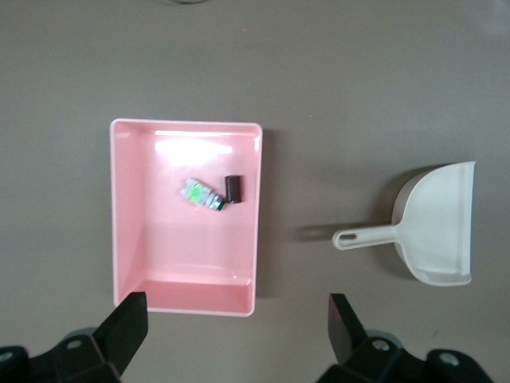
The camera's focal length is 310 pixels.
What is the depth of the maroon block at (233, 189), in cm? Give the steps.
Actual size ≈ 5.2 cm
Edge pixels: (233, 175), (234, 202)
Apparent size = sqrt((234 - 233)^2 + (202 - 175)^2) = 27 px
Distance = focal length * actual size / apparent size = 310 * 5.2 / 27 = 59.7 cm
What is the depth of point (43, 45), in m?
0.576
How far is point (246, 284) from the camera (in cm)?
62.0
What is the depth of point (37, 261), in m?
0.627
